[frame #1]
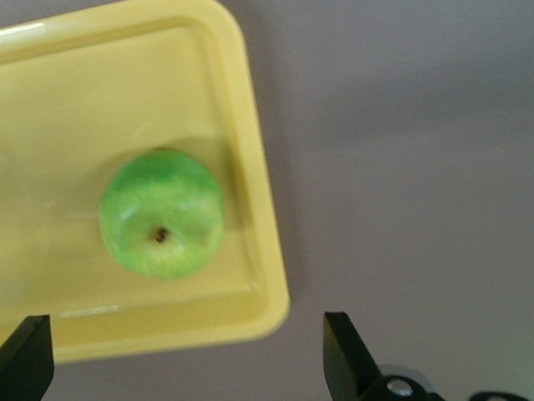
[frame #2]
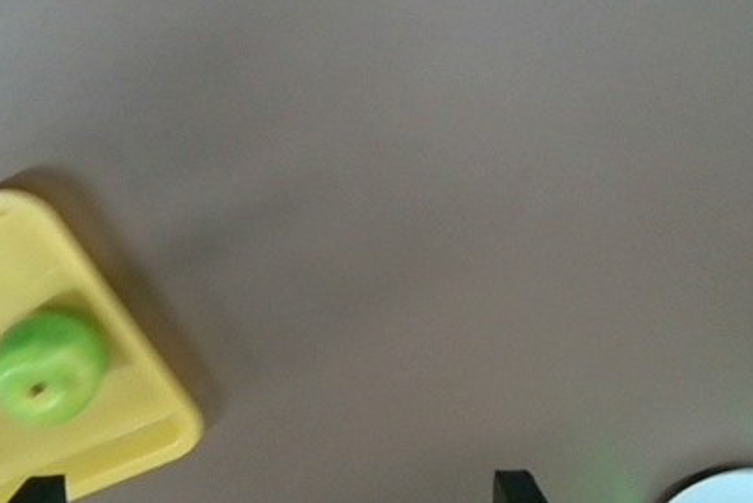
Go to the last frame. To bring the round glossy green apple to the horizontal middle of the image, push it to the right.
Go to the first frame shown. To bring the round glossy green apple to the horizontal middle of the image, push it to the right.
